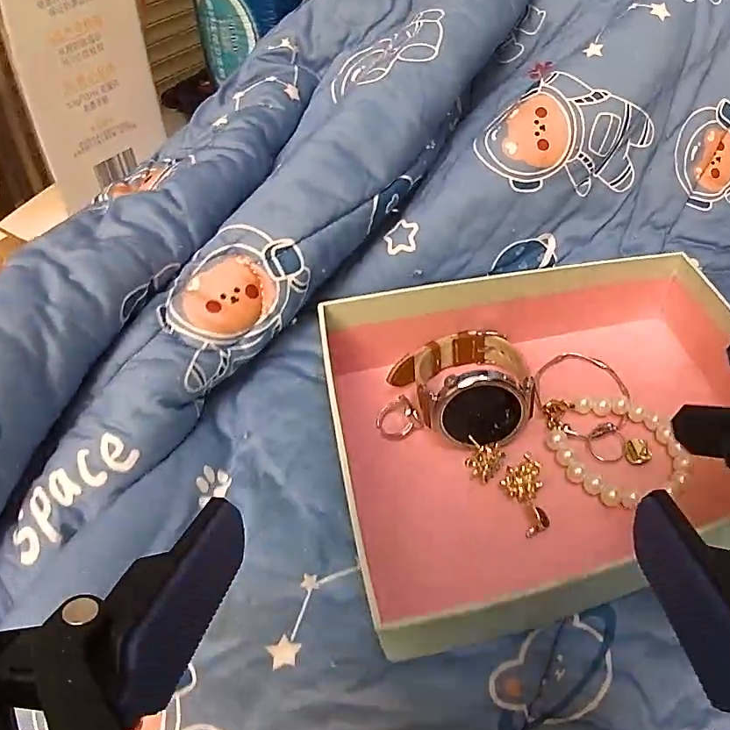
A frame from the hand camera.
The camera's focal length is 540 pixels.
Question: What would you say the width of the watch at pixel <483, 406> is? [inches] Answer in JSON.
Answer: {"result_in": 2.8}

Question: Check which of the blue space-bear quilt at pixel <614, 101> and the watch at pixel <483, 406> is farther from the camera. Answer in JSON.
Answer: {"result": "blue space-bear quilt"}

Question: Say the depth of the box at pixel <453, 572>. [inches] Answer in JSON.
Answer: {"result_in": 7.9}

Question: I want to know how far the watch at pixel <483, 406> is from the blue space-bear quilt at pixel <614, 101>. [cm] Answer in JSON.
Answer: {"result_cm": 20.4}

